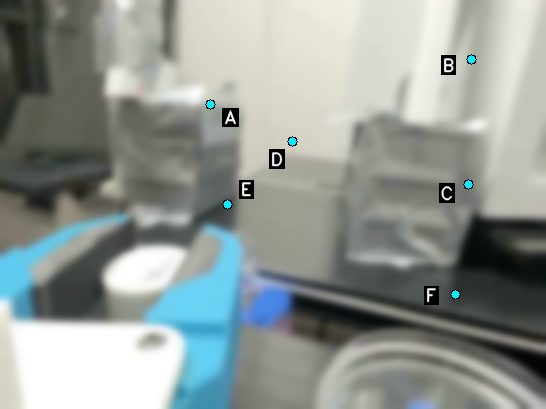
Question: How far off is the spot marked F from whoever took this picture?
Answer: 0.271 meters

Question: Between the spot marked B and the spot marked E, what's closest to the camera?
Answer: The spot marked B

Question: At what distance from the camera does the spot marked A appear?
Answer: 0.359 meters

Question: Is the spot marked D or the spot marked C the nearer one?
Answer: The spot marked C

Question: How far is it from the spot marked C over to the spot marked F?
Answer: 0.085 meters

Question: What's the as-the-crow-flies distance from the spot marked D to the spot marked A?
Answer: 0.804 meters

